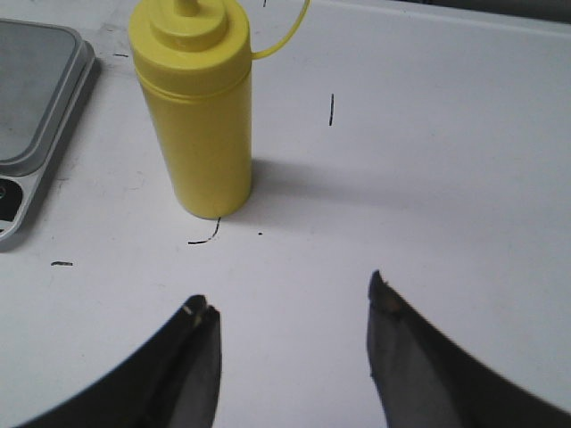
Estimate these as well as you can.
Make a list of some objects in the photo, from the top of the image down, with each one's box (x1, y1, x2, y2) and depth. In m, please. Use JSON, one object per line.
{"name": "yellow squeeze bottle", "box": [128, 0, 310, 218], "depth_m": 0.213}
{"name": "gray kitchen scale", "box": [0, 20, 95, 242], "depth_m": 0.363}

